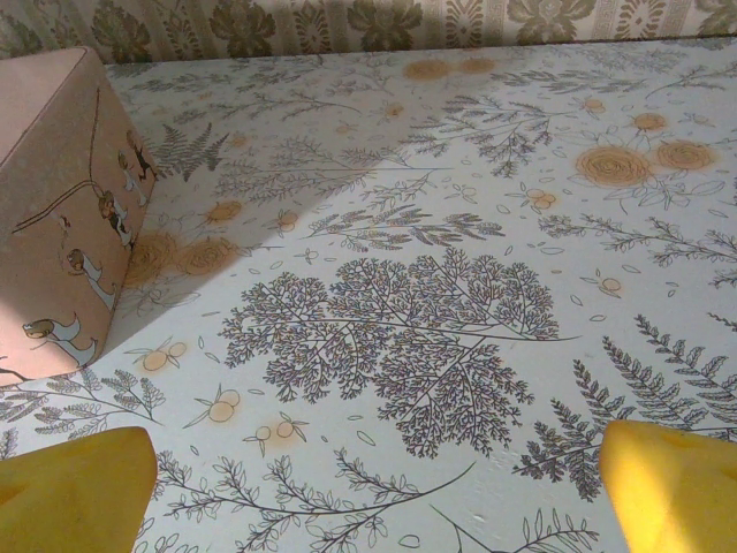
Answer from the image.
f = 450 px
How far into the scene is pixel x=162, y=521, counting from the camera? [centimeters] 16.3 centimeters
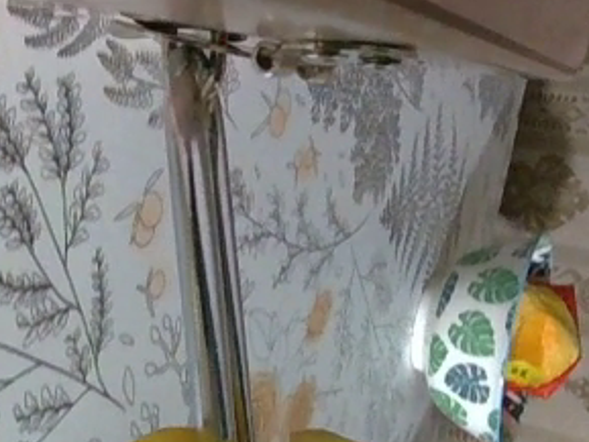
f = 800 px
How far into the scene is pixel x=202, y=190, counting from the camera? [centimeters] 8.2 centimeters
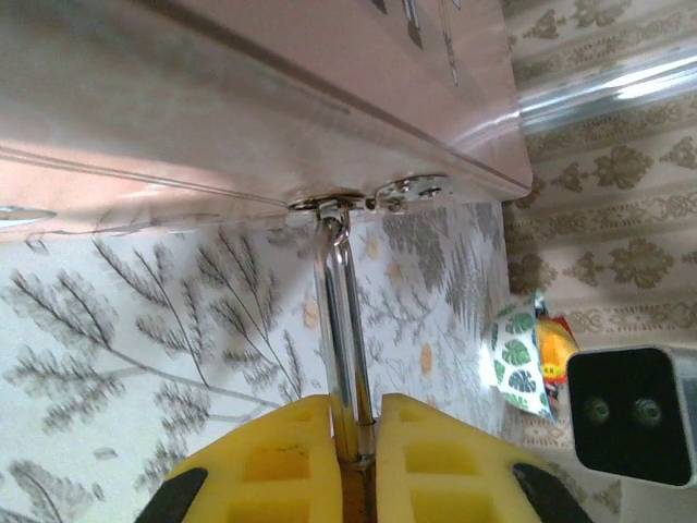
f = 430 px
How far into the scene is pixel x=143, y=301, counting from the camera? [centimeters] 11.3 centimeters
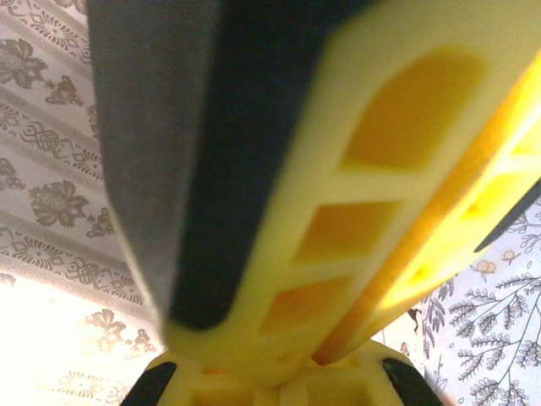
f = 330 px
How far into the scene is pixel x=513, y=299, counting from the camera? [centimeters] 24.1 centimeters
